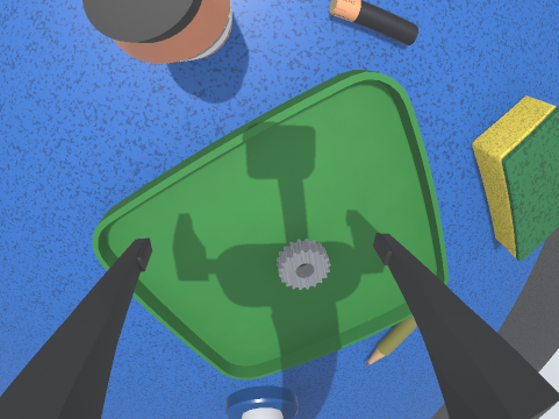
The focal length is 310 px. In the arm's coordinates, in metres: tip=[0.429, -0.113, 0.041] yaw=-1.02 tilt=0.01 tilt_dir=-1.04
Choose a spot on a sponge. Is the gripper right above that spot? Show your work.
Sponge: pixel (525, 175)
Where the gripper would land: (257, 184)
Gap right in the image ≈ 0.183 m
Gap up in the image ≈ 0.025 m
Image right, in the arm's axes = (cos(yaw), sin(yaw)) = (cos(-1.02), sin(-1.02)) = (0.523, -0.852)
Image up, in the arm's axes = (-sin(yaw), cos(yaw)) = (0.852, 0.523)
Move = gap right × image right + gap up × image up = 0.183 × (0.523, -0.852) + 0.025 × (0.852, 0.523) = (0.117, -0.143) m
Goal = tip + move = (0.429, -0.113) + (0.117, -0.143) = (0.546, -0.256) m
Distance to move = √(0.117² + (-0.143)²) = 0.185 m
Lined up (within 0.02 m)? 0.185 ≥ 0.02, so no
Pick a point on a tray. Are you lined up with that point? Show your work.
Tray: pixel (273, 204)
Where the gripper would land: (257, 184)
Gap right in the image ≈ 0.011 m
Gap up in the image ≈ -0.015 m
Image right, in the arm's axes = (cos(yaw), sin(yaw)) = (cos(-1.02), sin(-1.02)) = (0.523, -0.852)
Image up, in the arm's axes = (-sin(yaw), cos(yaw)) = (0.852, 0.523)
Move = gap right × image right + gap up × image up = 0.011 × (0.523, -0.852) + (-0.015) × (0.852, 0.523) = (-0.007, -0.017) m
Goal = tip + move = (0.429, -0.113) + (-0.007, -0.017) = (0.422, -0.130) m
Distance to move = √((-0.007)² + (-0.017)²) = 0.018 m
Lined up (within 0.02 m)? 0.018 < 0.02, so yes
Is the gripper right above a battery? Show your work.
Battery: pixel (373, 18)
Where the gripper would land: (257, 184)
Gap right in the image ≈ 0.061 m
Gap up in the image ≈ 0.101 m
Image right, in the arm's axes = (cos(yaw), sin(yaw)) = (cos(-1.02), sin(-1.02)) = (0.523, -0.852)
Image up, in the arm's axes = (-sin(yaw), cos(yaw)) = (0.852, 0.523)
Move = gap right × image right + gap up × image up = 0.061 × (0.523, -0.852) + 0.101 × (0.852, 0.523) = (0.118, 0.001) m
Goal = tip + move = (0.429, -0.113) + (0.118, 0.001) = (0.547, -0.112) m
Distance to move = √(0.118² + 0.001²) = 0.118 m
Lined up (within 0.02 m)? 0.118 ≥ 0.02, so no
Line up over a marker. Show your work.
Marker: pixel (393, 339)
Where the gripper would land: (257, 184)
Gap right in the image ≈ 0.136 m
Gap up in the image ≈ -0.160 m
Image right, in the arm's axes = (cos(yaw), sin(yaw)) = (cos(-1.02), sin(-1.02)) = (0.523, -0.852)
Image up, in the arm's axes = (-sin(yaw), cos(yaw)) = (0.852, 0.523)
Move = gap right × image right + gap up × image up = 0.136 × (0.523, -0.852) + (-0.160) × (0.852, 0.523) = (-0.065, -0.200) m
Goal = tip + move = (0.429, -0.113) + (-0.065, -0.200) = (0.364, -0.313) m
Distance to move = √((-0.065)² + (-0.200)²) = 0.210 m
Lined up already (within 0.02 m)? 0.210 ≥ 0.02, so no
